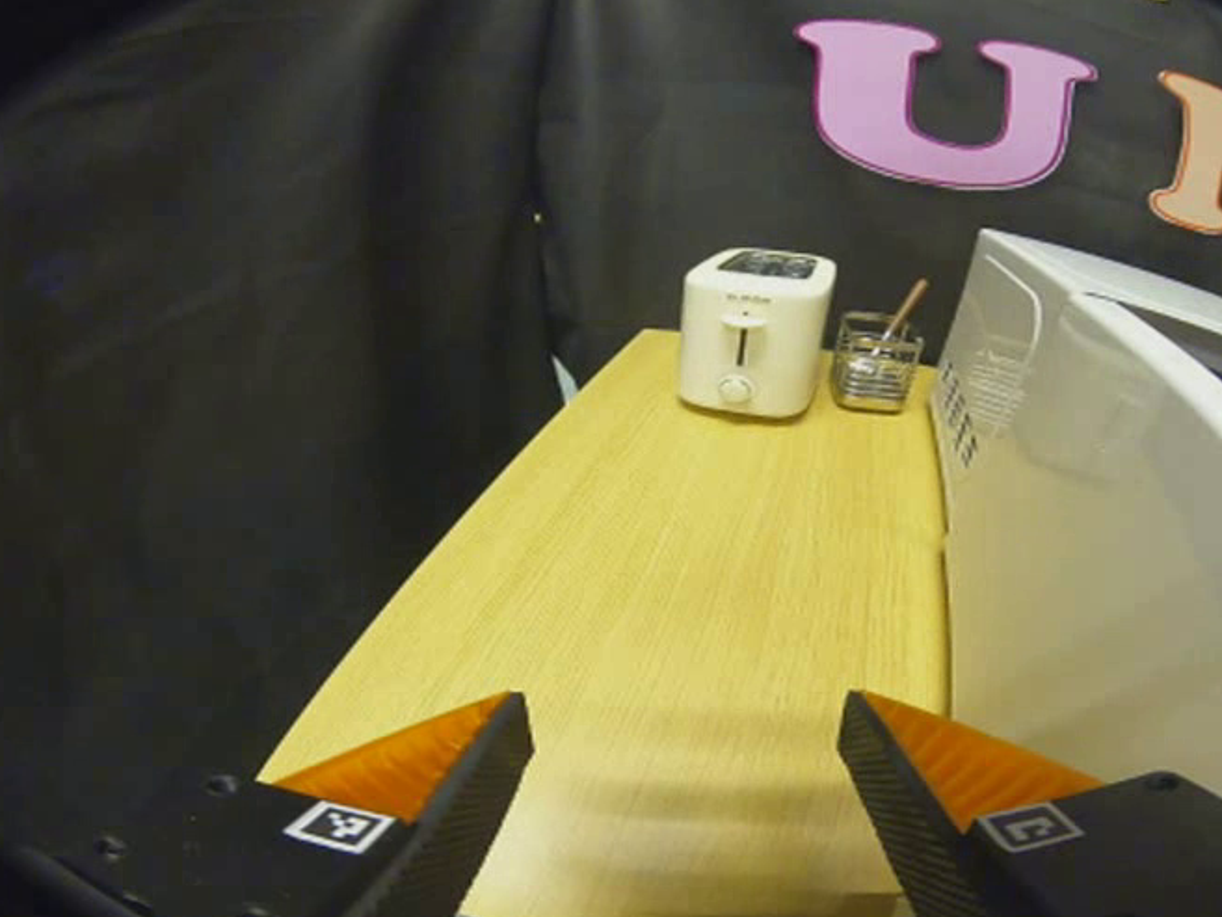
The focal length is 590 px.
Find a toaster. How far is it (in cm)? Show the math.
Position in the image: (759, 333)
Endpoints: (680, 325), (822, 341)
Apparent size = sqrt((822 - 680)^2 + (341 - 325)^2) = 143 px
True size ≈ 12.1 cm
Distance = focal length * true size / apparent size = 590 * 12.1 / 143 = 49.9 cm
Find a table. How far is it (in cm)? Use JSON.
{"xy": [651, 557], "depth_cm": 38.6}
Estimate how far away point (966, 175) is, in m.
0.489
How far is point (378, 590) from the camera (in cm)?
55.9
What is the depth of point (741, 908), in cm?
19.9
